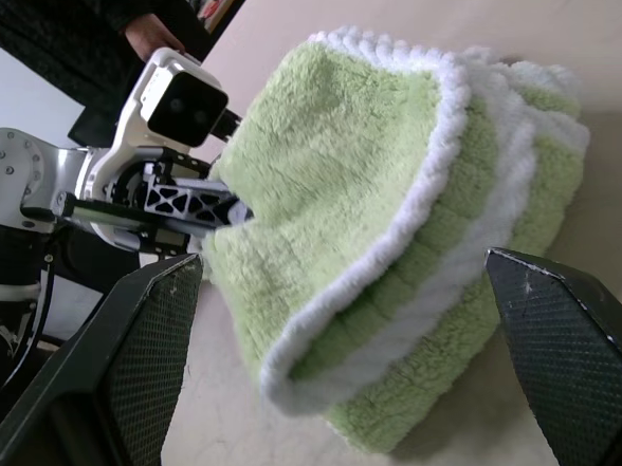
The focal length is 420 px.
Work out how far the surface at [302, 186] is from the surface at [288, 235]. 1.9 centimetres
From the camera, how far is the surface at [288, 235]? 15.5 centimetres
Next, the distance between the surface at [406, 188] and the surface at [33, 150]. 26.4 centimetres
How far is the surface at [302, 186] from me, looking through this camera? 15.6 centimetres
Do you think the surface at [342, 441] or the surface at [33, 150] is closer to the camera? The surface at [342, 441]
